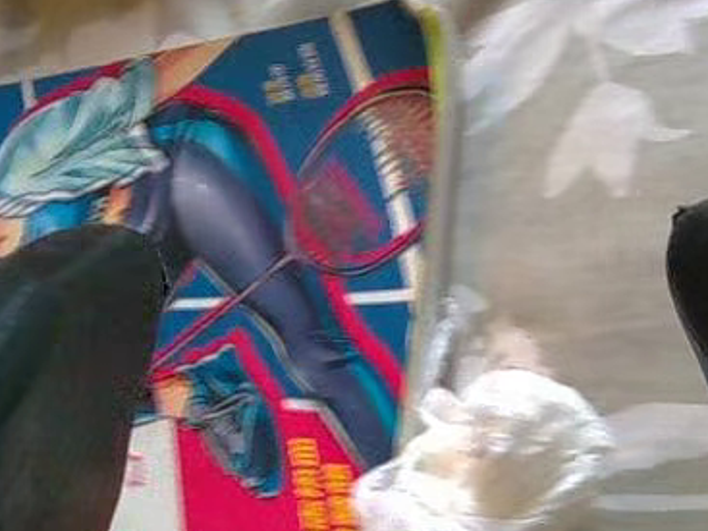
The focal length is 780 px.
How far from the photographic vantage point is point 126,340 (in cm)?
8.7

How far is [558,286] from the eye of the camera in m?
0.179

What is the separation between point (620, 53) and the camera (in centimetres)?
19.8

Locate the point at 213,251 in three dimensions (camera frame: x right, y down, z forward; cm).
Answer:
(-3.7, -0.3, 21.1)

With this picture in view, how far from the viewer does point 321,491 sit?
0.573ft

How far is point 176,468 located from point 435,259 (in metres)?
0.083

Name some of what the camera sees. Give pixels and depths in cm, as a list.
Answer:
- crumpled white wad [467,474]: 14.9 cm

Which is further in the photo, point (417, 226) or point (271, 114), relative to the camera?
point (271, 114)

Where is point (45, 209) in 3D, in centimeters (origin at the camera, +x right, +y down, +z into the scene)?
(-9.3, -1.6, 24.6)

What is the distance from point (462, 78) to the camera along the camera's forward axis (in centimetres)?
21.3

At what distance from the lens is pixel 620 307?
171 mm

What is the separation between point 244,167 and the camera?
0.215m

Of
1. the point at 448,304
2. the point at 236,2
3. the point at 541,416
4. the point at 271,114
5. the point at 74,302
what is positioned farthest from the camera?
the point at 236,2

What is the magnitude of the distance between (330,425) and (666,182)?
0.320 feet

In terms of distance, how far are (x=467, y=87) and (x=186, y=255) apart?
8.9 cm

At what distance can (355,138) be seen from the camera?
0.201 metres

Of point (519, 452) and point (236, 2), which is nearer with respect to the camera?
point (519, 452)

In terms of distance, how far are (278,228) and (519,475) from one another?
3.73 inches
